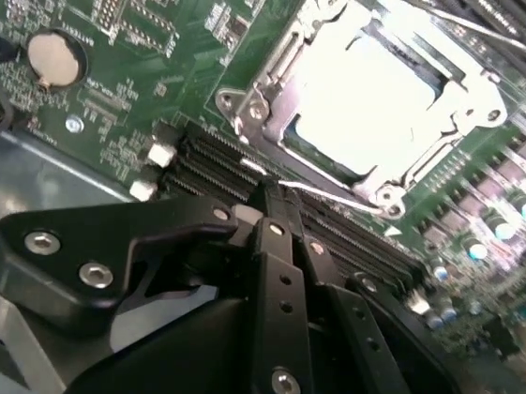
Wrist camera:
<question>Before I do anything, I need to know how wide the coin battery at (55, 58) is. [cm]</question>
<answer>2.3</answer>
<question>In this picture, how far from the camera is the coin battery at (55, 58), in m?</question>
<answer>0.145</answer>
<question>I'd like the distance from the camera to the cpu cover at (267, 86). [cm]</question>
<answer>14.5</answer>
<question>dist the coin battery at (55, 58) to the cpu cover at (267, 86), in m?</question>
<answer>0.084</answer>
